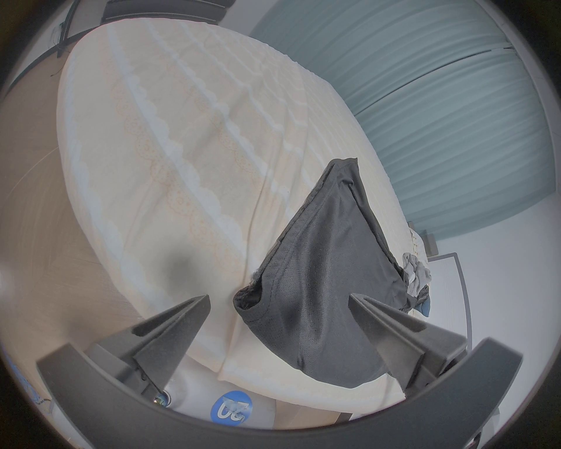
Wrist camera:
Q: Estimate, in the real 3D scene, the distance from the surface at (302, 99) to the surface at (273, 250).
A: That's roughly 36.1 cm.
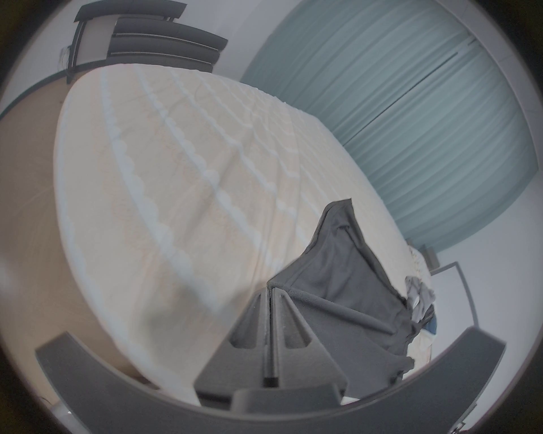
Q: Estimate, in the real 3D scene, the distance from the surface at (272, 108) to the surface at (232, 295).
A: That's roughly 54.2 cm.
